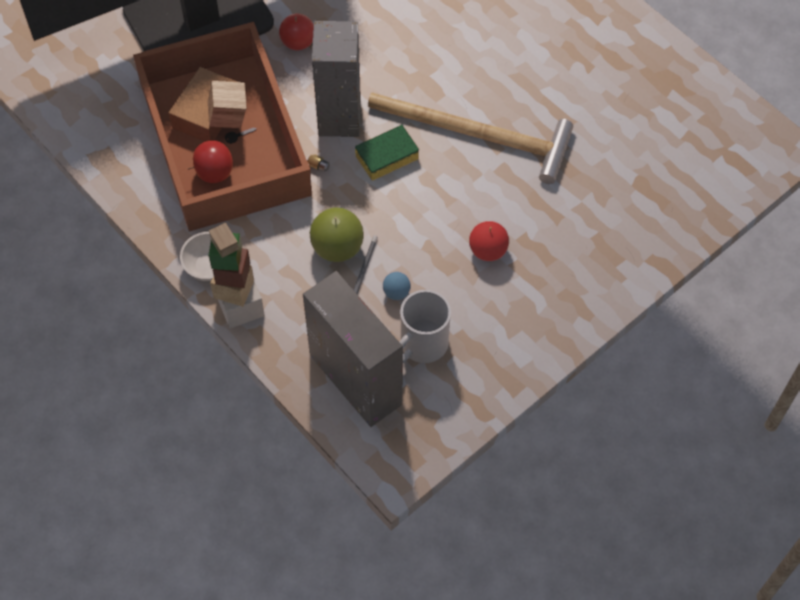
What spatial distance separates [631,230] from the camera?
86.80 inches

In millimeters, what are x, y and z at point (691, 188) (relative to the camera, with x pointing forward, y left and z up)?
(2242, -457, 175)

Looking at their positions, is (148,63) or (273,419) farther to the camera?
(273,419)

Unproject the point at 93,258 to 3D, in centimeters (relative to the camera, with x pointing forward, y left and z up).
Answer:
(324.6, 69.6, 9.4)

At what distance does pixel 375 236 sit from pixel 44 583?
118.2cm

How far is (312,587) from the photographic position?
288.4cm

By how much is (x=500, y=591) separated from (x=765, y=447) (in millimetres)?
653

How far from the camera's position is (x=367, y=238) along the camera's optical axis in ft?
7.206

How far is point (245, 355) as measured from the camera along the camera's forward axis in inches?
82.70

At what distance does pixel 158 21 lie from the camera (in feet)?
7.820

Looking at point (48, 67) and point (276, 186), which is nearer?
point (276, 186)

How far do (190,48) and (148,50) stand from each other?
6.7 cm

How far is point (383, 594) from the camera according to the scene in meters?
2.878

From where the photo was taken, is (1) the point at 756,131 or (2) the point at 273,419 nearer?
(1) the point at 756,131

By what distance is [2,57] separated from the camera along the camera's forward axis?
235.9 cm

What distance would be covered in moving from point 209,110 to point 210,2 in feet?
0.707

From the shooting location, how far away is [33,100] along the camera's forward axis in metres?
2.318
